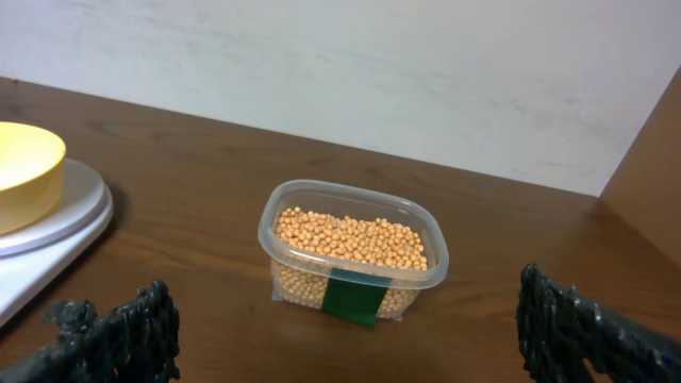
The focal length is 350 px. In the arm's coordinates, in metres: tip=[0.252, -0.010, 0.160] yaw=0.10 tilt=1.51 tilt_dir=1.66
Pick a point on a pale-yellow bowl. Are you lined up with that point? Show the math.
Pale-yellow bowl: at (32, 147)
Spot straight below the gripper: below the image
Gap right in the image ≈ -0.259 m
Gap up in the image ≈ 0.213 m
Image right, in the arm's axes = (cos(yaw), sin(yaw)) = (cos(0.10), sin(0.10)) = (0.995, 0.100)
Image up, in the arm's axes = (-sin(yaw), cos(yaw)) = (-0.100, 0.995)
Move = gap right × image right + gap up × image up = -0.259 × (0.995, 0.100) + 0.213 × (-0.100, 0.995) = (-0.279, 0.186) m
Target = tip + move = (0.252, -0.010) + (-0.279, 0.186) = (-0.027, 0.176) m
Length of the move = √((-0.279)² + 0.186²) = 0.335 m
Lined up (within 0.02 m)? 0.335 ≥ 0.02, so no
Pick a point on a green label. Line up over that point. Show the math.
Green label: at (353, 298)
Spot straight below the gripper: below the image
Gap right in the image ≈ 0.038 m
Gap up in the image ≈ 0.134 m
Image right, in the arm's axes = (cos(yaw), sin(yaw)) = (cos(0.10), sin(0.10)) = (0.995, 0.100)
Image up, in the arm's axes = (-sin(yaw), cos(yaw)) = (-0.100, 0.995)
Move = gap right × image right + gap up × image up = 0.038 × (0.995, 0.100) + 0.134 × (-0.100, 0.995) = (0.024, 0.137) m
Target = tip + move = (0.252, -0.010) + (0.024, 0.137) = (0.276, 0.127) m
Length of the move = √(0.024² + 0.137²) = 0.139 m
Lined up already (within 0.02 m)? 0.139 ≥ 0.02, so no
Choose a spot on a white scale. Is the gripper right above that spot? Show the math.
White scale: at (40, 246)
Spot straight below the gripper: below the image
Gap right in the image ≈ -0.211 m
Gap up in the image ≈ 0.146 m
Image right, in the arm's axes = (cos(yaw), sin(yaw)) = (cos(0.10), sin(0.10)) = (0.995, 0.100)
Image up, in the arm's axes = (-sin(yaw), cos(yaw)) = (-0.100, 0.995)
Move = gap right × image right + gap up × image up = -0.211 × (0.995, 0.100) + 0.146 × (-0.100, 0.995) = (-0.225, 0.124) m
Target = tip + move = (0.252, -0.010) + (-0.225, 0.124) = (0.027, 0.114) m
Length of the move = √((-0.225)² + 0.124²) = 0.257 m
Lined up (within 0.02 m)? 0.257 ≥ 0.02, so no
